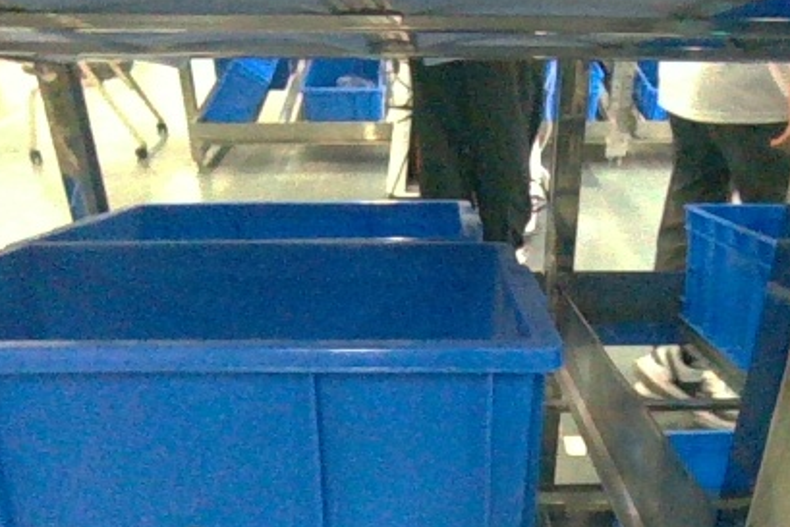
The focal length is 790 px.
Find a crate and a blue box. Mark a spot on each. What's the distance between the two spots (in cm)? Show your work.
Crate: at (323, 402), depth ≈ 44.1 cm
Blue box: at (425, 219), depth ≈ 98.0 cm
Difference in the image plane ≈ 20.5 cm
Depth difference = 98.0 - 44.1 = 53.9 cm
Distance = √(difference in the image plane² + depth difference²) = √(20.5² + 53.9²) = 57.7 cm
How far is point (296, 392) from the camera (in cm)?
43.7
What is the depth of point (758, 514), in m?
0.388
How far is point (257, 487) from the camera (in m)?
0.462
